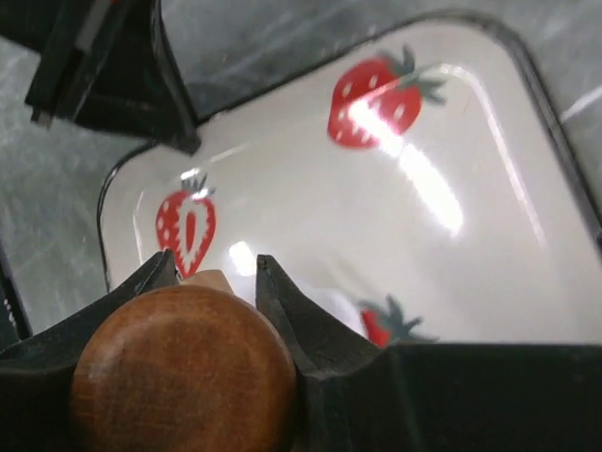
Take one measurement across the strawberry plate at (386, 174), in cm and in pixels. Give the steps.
Physical size ≈ 25.9 cm
Edges: (115, 171), (582, 186)
Size in the image = sqrt((582 - 115)^2 + (186 - 171)^2) = 467 px
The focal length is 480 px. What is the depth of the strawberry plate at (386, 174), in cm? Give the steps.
Depth = focal length * physical size / size in the image = 480 * 25.9 / 467 = 26.6 cm
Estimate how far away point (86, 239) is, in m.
0.355
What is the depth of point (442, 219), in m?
0.235
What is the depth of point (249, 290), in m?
0.281
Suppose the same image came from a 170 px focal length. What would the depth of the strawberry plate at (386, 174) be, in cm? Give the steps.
Depth = focal length * physical size / size in the image = 170 * 25.9 / 467 = 9.4 cm
